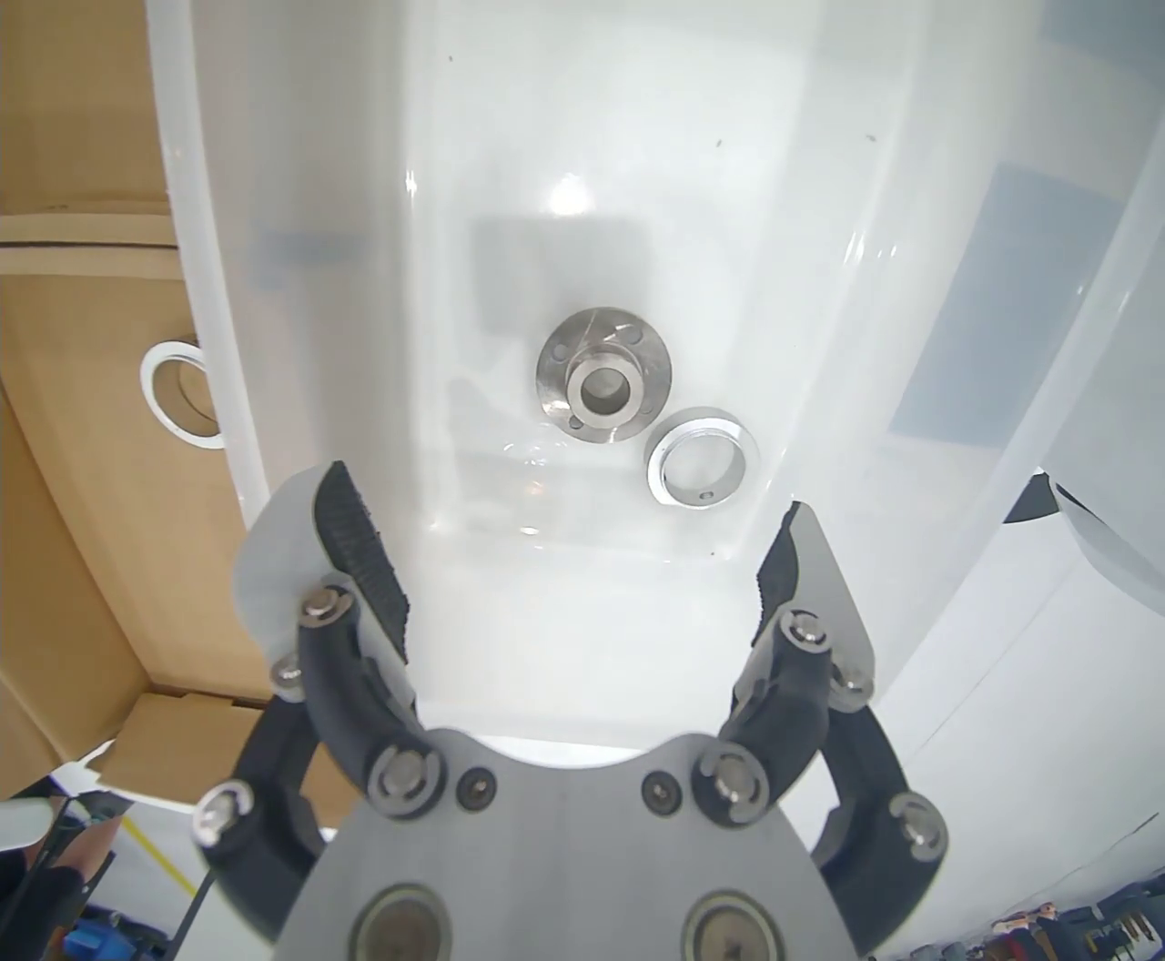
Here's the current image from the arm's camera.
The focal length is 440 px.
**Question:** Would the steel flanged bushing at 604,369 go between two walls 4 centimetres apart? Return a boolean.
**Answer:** False

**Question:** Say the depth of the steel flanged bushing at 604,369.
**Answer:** Roughly 16.5 centimetres.

